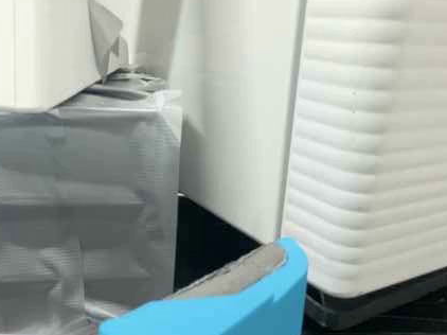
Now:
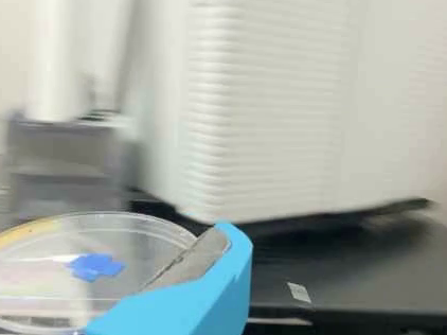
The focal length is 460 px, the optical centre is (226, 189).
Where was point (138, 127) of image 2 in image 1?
[187, 101]
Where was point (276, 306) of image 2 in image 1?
out of view
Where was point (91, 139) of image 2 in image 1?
[111, 137]
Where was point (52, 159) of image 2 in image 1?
[40, 177]
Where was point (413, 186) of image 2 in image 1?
out of view
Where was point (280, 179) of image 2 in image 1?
out of view
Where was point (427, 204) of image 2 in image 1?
out of view
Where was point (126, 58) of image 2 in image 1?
out of view
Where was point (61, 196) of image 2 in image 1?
[62, 241]
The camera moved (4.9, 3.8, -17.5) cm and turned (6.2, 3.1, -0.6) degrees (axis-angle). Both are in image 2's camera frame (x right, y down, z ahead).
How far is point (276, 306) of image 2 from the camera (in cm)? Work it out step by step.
Match in image 1: out of view, so can't triangulate
Depth by eye: about 32.3 cm
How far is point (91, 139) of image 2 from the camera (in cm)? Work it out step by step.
Match in image 1: (111, 137)
Lens distortion: small
Corrected for the turn = (111, 137) rotated by (-6.2, -3.1, 0.6) degrees = (85, 185)
Parallax in y = 185 - 139 = 46 px
Pixels from centre = 185 - 189 = -4 px
Depth = (focal length * move down - pixels from centre * move ahead) / parallax = (460 * 3.8 - (-4) * (-17.5)) / 46 = (1748 - 70) / 46 = 1678 / 46 = 36.5 cm
